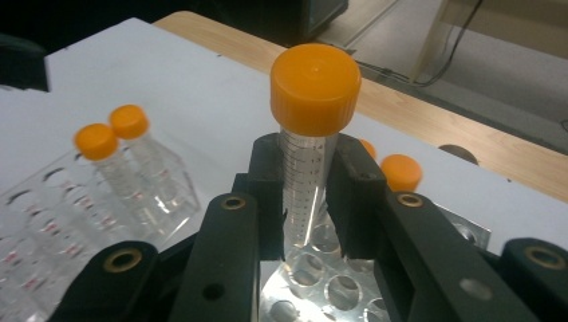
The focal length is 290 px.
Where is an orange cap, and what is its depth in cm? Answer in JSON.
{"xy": [314, 73], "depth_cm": 5.7}
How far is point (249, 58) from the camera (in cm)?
46.8
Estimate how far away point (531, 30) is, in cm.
111.6
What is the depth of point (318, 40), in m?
1.779
